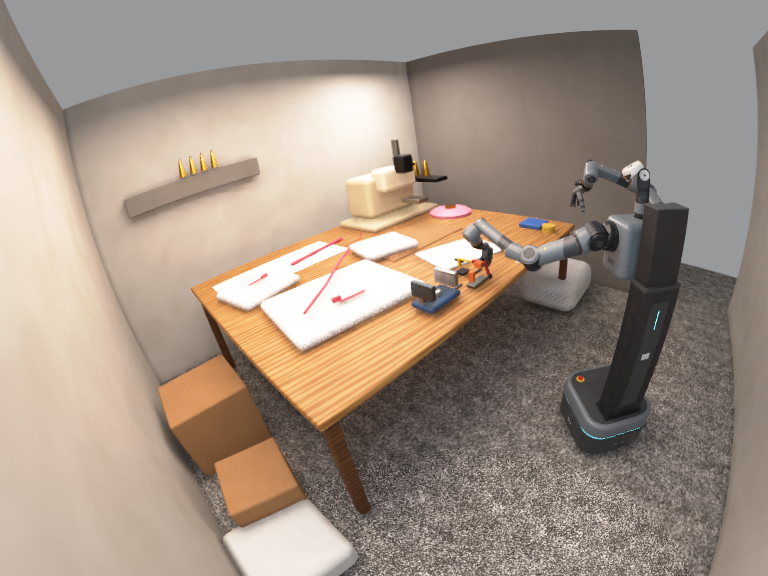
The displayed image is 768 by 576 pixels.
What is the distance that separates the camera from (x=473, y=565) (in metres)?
1.06

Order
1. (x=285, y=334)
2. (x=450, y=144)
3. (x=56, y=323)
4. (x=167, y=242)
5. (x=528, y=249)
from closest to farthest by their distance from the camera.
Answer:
(x=56, y=323)
(x=528, y=249)
(x=285, y=334)
(x=167, y=242)
(x=450, y=144)

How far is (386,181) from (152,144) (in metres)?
1.93

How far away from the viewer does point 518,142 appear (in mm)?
2957

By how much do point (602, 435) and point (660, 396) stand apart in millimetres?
751

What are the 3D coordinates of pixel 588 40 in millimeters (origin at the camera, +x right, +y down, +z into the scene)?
(1737, -2102, 1970)

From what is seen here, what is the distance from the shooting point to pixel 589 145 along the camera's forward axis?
2446 mm

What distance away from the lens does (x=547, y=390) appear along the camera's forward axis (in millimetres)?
1902

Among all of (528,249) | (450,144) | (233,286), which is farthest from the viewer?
(450,144)

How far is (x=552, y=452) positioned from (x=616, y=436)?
0.35 metres

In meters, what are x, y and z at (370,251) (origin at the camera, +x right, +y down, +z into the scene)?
(-0.086, -0.234, 2.164)

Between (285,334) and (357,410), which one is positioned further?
(357,410)

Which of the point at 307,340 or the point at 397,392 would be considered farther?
the point at 397,392

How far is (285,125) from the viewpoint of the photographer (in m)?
2.73

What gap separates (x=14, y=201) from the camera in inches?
20.41

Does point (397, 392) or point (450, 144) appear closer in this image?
point (397, 392)

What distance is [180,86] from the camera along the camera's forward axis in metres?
2.00

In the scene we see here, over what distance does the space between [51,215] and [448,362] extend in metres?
2.46

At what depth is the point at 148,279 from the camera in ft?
7.38

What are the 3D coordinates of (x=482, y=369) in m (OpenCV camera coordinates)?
(0.670, 0.554, 2.201)

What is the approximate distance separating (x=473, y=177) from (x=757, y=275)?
297.2 cm

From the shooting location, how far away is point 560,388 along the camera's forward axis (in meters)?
1.89

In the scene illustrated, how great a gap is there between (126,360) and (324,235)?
1.89m
